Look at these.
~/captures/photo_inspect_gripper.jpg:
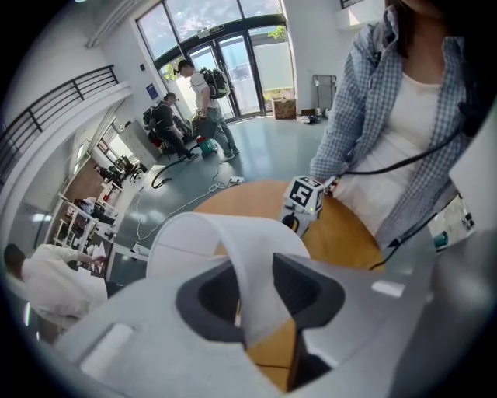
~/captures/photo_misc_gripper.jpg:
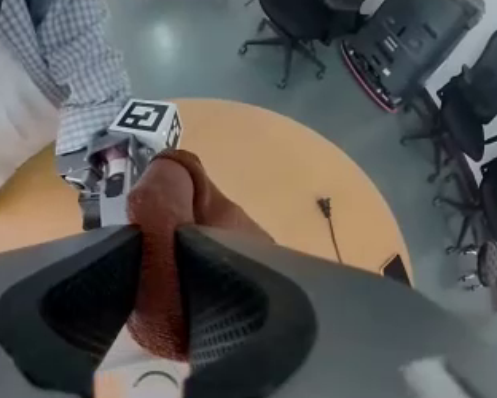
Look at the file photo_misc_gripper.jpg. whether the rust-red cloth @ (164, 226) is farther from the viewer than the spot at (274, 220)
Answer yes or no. no
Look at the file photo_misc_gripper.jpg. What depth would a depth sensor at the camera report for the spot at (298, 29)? The spot at (298, 29) sits about 1.17 m away.
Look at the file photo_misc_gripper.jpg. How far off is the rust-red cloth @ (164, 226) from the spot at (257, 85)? About 1.55 m apart.
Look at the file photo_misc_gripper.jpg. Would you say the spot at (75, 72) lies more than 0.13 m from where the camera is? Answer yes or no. yes
